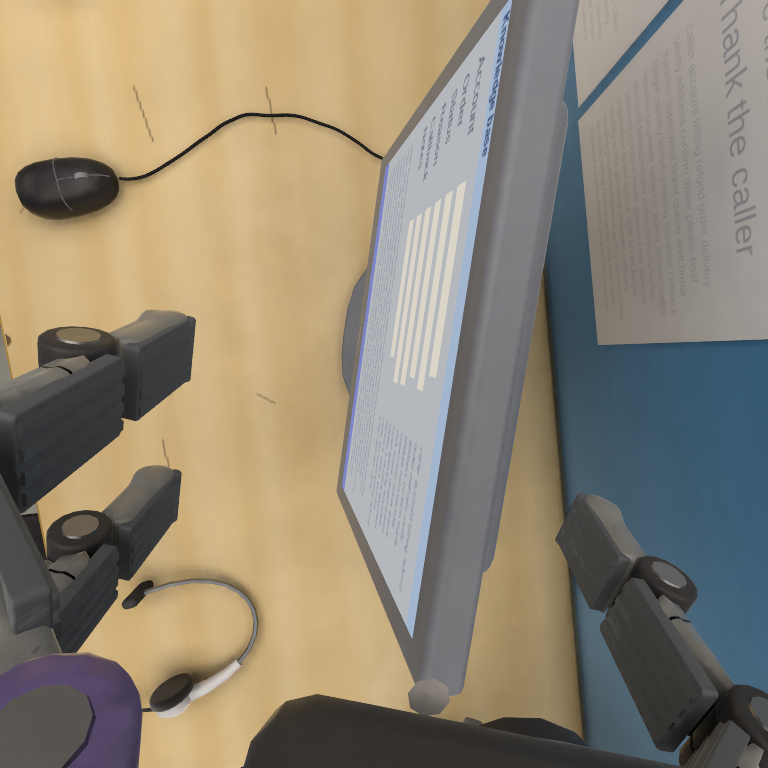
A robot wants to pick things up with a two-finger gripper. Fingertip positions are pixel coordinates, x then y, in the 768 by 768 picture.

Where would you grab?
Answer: [[63, 154], [82, 224]]

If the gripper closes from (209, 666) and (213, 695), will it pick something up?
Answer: Yes

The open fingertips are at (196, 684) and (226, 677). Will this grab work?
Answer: No

